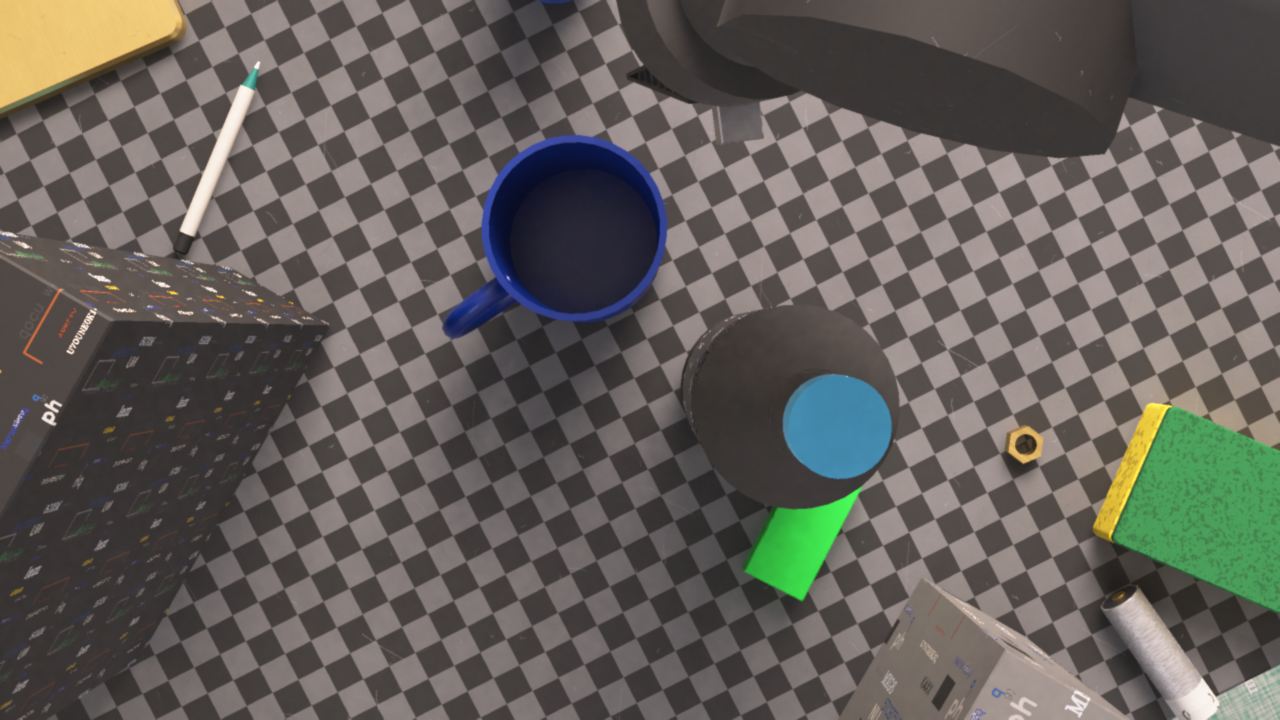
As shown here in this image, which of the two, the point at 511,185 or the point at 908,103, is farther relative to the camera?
the point at 511,185

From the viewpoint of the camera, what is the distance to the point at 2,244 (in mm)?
441

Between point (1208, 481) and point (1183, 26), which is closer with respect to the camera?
point (1183, 26)

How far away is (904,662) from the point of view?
672mm

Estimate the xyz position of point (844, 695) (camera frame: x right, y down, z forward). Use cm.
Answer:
(10.2, 16.8, 72.6)

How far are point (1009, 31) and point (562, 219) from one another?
443 millimetres

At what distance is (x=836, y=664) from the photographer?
2.379 feet

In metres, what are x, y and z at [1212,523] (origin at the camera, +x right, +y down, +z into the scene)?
(0.272, 0.078, 0.689)

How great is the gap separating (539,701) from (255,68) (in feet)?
1.128

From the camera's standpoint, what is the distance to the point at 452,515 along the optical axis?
0.724 meters

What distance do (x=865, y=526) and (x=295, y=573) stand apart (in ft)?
0.937

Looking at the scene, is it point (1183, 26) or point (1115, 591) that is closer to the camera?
point (1183, 26)

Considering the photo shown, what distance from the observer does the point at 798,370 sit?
0.483 m

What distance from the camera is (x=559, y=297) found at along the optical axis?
2.355ft

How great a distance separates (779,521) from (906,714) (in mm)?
118

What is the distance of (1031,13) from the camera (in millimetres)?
289

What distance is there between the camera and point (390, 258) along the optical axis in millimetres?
721
